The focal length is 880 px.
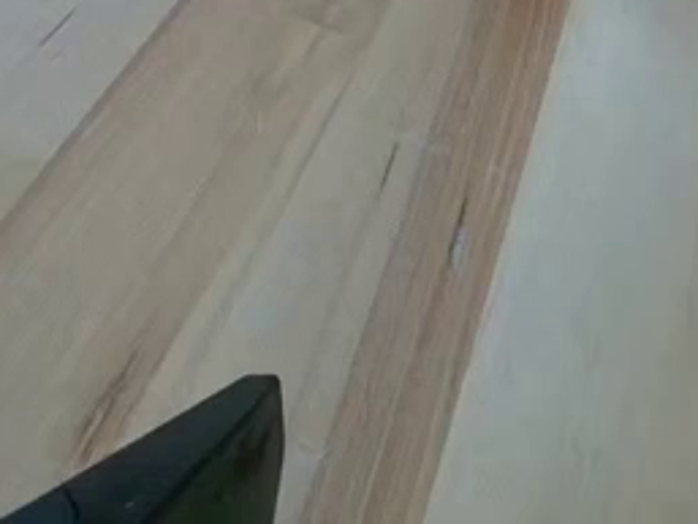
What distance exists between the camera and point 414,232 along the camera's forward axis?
19.4cm

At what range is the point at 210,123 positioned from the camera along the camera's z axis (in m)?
0.199

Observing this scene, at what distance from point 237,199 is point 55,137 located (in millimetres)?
39

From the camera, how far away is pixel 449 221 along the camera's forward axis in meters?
0.198

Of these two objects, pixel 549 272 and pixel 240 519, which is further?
pixel 549 272

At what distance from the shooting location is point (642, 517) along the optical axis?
166 millimetres

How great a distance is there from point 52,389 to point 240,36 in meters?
0.100

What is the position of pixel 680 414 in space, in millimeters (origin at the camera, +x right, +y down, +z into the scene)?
(71, 32, 181)

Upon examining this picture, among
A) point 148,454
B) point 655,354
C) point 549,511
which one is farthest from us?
point 655,354

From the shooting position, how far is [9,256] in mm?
171

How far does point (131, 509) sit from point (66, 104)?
0.140m

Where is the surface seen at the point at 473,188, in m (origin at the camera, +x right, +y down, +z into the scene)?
(0.030, -0.017, 0.205)

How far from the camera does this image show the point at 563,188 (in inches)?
8.31

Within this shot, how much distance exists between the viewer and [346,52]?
8.72 inches

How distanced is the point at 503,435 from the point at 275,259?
58 mm

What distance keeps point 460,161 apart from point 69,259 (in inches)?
3.56

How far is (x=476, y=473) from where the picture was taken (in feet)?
0.540

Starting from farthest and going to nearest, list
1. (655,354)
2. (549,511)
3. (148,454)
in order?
(655,354) > (549,511) > (148,454)

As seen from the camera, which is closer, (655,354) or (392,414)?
(392,414)

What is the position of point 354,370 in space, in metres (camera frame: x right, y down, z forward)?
(0.001, 0.021, 0.172)

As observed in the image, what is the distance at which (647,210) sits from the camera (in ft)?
0.698

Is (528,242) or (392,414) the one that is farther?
(528,242)

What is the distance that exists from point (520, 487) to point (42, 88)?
13.0cm
